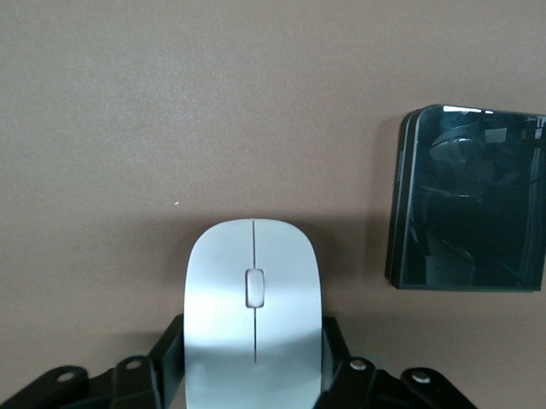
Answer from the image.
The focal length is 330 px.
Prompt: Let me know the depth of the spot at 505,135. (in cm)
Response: ~14.8 centimetres.

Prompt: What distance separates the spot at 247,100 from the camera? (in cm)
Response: ~14.6 centimetres.

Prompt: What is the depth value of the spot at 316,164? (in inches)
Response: ~6.0 inches.

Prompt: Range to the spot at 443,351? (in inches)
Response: ~6.7 inches.

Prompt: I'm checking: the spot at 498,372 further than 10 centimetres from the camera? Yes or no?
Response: Yes.

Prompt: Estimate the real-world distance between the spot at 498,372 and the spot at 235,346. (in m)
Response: ~0.146 metres.

